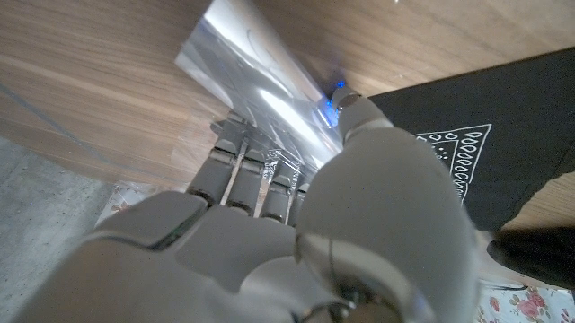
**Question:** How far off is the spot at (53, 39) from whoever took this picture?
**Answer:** It's about 10.3 centimetres away.

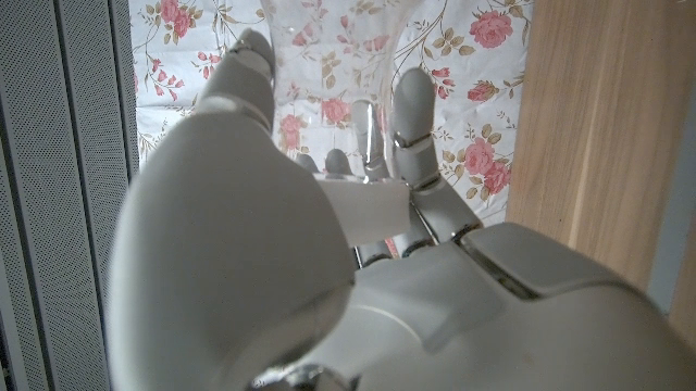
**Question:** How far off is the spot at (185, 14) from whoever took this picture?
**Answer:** It's about 54.8 centimetres away.

